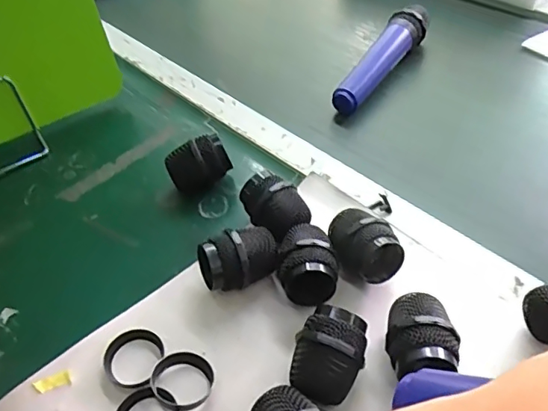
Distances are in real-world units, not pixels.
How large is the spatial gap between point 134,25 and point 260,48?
0.703 feet

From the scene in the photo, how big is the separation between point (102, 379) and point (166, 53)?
660mm

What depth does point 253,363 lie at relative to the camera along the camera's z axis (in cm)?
37.9

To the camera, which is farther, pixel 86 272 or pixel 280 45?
pixel 280 45

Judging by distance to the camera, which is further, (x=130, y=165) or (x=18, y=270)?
(x=130, y=165)

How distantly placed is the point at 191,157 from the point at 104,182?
0.112 meters

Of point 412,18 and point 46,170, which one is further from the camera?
point 412,18

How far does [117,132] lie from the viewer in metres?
0.597

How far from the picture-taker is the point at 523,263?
43.4 centimetres

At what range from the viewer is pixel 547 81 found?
2.030 feet

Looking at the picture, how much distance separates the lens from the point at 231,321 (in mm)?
412

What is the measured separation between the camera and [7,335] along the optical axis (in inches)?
16.81

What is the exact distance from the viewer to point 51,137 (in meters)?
0.596

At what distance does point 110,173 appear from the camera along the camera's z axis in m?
0.549

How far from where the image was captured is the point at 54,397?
378 millimetres

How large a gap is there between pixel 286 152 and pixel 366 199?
0.106m

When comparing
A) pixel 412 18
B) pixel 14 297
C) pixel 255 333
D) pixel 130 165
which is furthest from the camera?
pixel 412 18

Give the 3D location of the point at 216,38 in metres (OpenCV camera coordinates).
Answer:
(-0.102, -0.298, 0.927)

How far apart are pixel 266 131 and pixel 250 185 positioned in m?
0.142

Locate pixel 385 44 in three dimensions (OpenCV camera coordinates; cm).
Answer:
(13.4, -19.4, 62.5)

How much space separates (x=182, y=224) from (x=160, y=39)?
1.740 ft

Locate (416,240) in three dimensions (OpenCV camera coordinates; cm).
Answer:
(12.4, 3.0, 44.9)

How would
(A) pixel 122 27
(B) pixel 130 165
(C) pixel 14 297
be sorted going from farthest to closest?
(A) pixel 122 27 → (B) pixel 130 165 → (C) pixel 14 297
